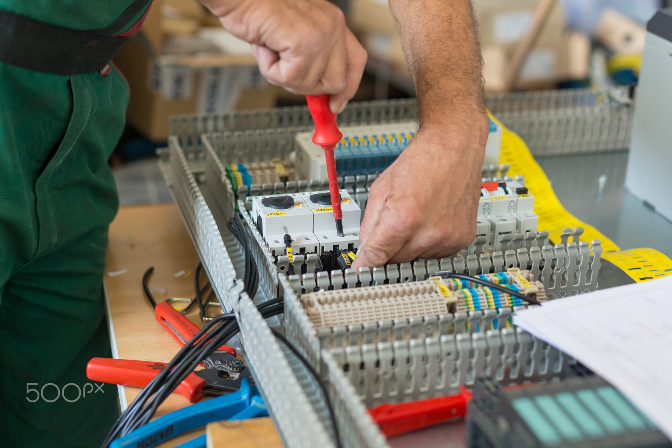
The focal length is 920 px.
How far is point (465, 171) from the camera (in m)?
0.808
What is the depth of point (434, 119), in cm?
83.5
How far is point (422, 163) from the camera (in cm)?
79.7
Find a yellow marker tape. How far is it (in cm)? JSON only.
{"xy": [543, 192], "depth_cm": 98.9}
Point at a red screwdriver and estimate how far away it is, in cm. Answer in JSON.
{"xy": [327, 144], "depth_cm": 79.6}
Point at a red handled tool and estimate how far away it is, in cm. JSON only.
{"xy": [189, 387], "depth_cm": 74.5}
